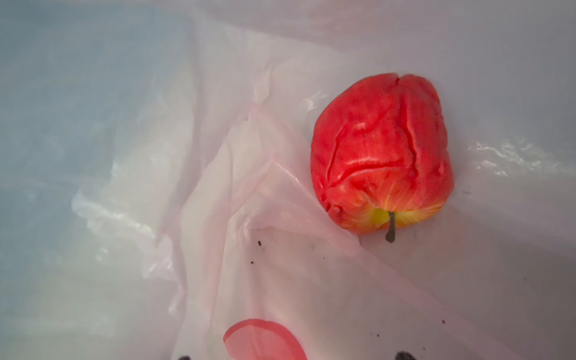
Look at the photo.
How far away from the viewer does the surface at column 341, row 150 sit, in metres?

The surface at column 341, row 150 sits about 0.125 m away.

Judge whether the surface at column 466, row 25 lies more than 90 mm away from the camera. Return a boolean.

True

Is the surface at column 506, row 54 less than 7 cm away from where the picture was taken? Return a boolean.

False

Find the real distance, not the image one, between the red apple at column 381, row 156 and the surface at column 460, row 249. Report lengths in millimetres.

About 67 mm apart.

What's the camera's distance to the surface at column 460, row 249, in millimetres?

Approximately 136 mm.

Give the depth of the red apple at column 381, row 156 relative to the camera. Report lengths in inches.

Somewhere near 4.6 in.

